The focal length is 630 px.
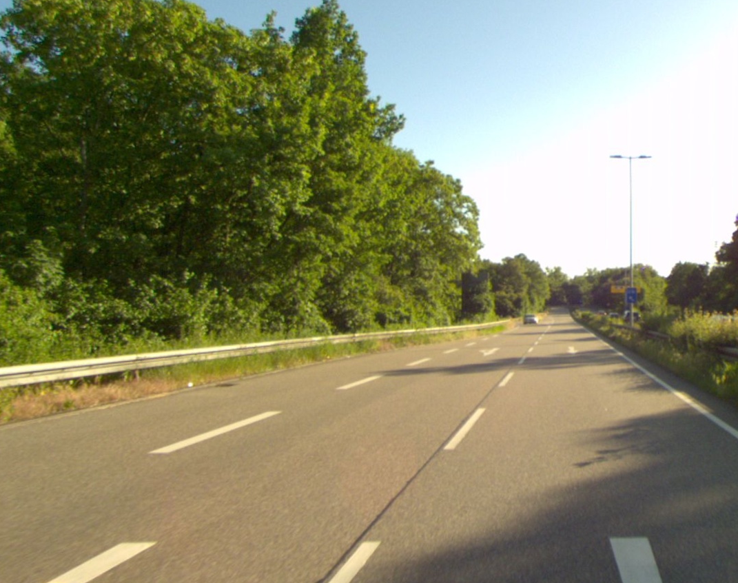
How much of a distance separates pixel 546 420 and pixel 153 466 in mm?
5121

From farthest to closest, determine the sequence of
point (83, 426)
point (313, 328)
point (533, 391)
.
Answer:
point (313, 328) → point (533, 391) → point (83, 426)

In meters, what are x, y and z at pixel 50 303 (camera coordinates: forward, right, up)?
(20.02, -7.95, -0.40)

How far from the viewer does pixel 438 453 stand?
24.9 feet

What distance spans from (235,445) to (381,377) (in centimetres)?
830

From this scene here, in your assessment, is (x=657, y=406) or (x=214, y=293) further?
(x=214, y=293)

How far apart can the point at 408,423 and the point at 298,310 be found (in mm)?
15092

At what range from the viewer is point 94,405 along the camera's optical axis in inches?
502

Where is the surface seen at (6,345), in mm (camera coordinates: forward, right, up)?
(14680, -6570, -1098)

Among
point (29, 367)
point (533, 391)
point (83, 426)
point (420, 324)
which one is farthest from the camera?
point (420, 324)

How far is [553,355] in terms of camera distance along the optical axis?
22.2m

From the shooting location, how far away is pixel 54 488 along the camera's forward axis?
294 inches

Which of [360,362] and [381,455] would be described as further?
[360,362]

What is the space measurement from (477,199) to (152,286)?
106 feet

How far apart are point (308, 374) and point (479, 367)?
15.7 ft

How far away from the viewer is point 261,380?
58.7ft

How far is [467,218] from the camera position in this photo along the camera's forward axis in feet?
158

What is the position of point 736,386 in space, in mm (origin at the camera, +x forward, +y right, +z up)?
(9594, 6343, -1640)

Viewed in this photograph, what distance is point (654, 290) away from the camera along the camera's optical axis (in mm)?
32016

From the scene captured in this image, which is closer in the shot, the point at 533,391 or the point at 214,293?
the point at 533,391

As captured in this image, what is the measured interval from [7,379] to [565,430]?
8.69 m

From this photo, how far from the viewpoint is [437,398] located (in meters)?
12.4

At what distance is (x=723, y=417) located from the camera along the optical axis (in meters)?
8.35
